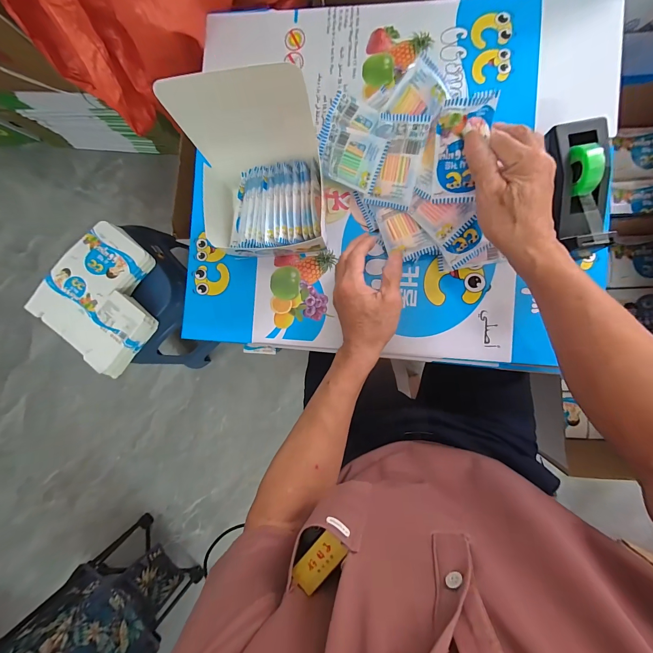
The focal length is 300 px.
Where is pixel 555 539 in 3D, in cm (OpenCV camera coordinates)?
(16.9, 15.7, 22.5)

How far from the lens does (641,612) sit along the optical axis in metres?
0.186

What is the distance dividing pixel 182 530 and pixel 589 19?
163.8 cm

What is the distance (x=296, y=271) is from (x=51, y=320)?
61.9cm

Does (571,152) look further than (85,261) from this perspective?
No

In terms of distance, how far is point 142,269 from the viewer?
70.5cm

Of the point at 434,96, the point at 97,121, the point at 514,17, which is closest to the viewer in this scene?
the point at 434,96

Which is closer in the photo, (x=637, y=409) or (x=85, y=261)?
(x=637, y=409)

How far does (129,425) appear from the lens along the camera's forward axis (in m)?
1.162

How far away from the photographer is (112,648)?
0.943m

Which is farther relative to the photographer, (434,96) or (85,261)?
(85,261)

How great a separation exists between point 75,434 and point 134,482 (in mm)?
286

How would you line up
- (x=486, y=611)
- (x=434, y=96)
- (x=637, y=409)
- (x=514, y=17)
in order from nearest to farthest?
(x=486, y=611) → (x=637, y=409) → (x=434, y=96) → (x=514, y=17)

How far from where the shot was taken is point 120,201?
1190 millimetres

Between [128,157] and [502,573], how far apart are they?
1.588m

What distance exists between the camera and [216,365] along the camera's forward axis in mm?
1107

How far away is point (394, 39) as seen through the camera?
17.34 inches

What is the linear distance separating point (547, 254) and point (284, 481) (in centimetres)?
35.2

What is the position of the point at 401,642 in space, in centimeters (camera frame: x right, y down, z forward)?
(4.2, 17.7, 17.1)

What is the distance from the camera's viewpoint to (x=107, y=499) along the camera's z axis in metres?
1.205

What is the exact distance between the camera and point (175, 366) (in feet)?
3.627

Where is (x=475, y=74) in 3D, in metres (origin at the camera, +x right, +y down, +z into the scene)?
(0.207, -0.352, 0.425)

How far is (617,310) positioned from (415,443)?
0.251 m
